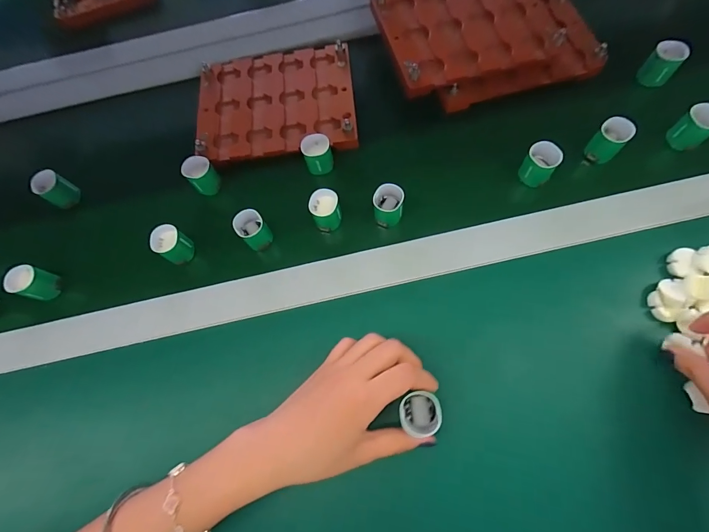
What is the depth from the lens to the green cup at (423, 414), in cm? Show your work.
Edge pixels: (420, 390), (420, 438)
Actual size across the line of sight ~ 3.6 cm
Size in the image = 438 - 390 = 48 px
Focal length ~ 360 px
Distance = focal length * actual size / size in the image = 360 * 3.6 / 48 = 27.0 cm
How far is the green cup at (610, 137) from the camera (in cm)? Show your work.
Edge pixels: (629, 119), (588, 160)
Actual size across the line of sight ~ 6.0 cm
Size in the image = sqrt((629 - 588)**2 + (160 - 119)**2) = 58 px
Distance = focal length * actual size / size in the image = 360 * 6.0 / 58 = 37.2 cm
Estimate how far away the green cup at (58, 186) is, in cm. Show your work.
Edge pixels: (32, 176), (78, 202)
Actual size across the line of sight ~ 6.0 cm
Size in the image = sqrt((78 - 32)**2 + (202 - 176)**2) = 53 px
Distance = focal length * actual size / size in the image = 360 * 6.0 / 53 = 40.8 cm
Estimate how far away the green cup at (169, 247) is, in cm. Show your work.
Edge pixels: (151, 231), (194, 256)
Actual size across the line of sight ~ 5.2 cm
Size in the image = sqrt((194 - 151)**2 + (256 - 231)**2) = 50 px
Distance = focal length * actual size / size in the image = 360 * 5.2 / 50 = 37.4 cm
